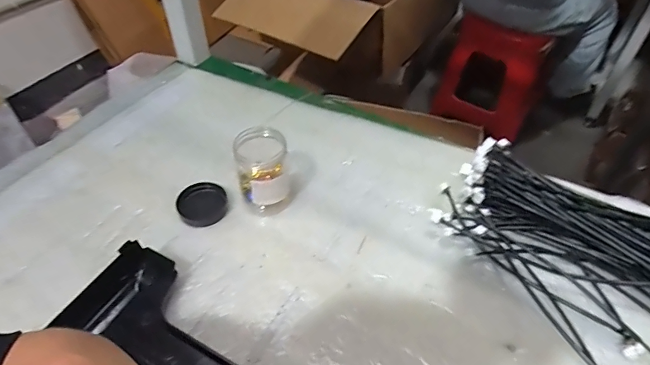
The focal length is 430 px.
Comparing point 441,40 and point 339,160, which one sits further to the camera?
point 441,40

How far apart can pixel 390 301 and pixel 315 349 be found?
9.0 cm

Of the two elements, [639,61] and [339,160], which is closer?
[339,160]

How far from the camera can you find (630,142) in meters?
1.181

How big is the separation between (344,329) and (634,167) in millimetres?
1452

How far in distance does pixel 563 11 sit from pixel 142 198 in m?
1.406

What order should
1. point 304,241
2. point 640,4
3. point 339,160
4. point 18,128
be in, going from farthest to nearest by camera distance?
point 640,4, point 18,128, point 339,160, point 304,241

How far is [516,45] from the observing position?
148.2 centimetres

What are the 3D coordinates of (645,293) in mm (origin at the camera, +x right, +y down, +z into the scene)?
(330, 115, 448)

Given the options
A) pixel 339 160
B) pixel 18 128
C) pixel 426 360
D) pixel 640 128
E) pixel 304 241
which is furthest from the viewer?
pixel 18 128

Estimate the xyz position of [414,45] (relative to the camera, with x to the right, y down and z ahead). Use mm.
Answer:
(347, -531, 1682)

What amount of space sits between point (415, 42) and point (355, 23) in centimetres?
42.2

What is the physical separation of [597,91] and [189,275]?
6.517 ft

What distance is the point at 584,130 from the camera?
1.835 m

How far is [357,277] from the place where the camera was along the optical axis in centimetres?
45.7

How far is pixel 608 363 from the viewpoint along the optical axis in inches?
15.59

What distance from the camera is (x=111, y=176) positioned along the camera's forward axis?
1.822ft

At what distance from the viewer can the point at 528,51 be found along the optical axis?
4.855 feet

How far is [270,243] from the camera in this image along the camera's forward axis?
484 mm

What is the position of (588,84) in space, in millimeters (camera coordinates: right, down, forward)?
(1135, -421, 1867)

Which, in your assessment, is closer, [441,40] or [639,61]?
[639,61]

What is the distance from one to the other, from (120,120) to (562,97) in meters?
1.865

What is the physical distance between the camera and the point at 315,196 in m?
0.534
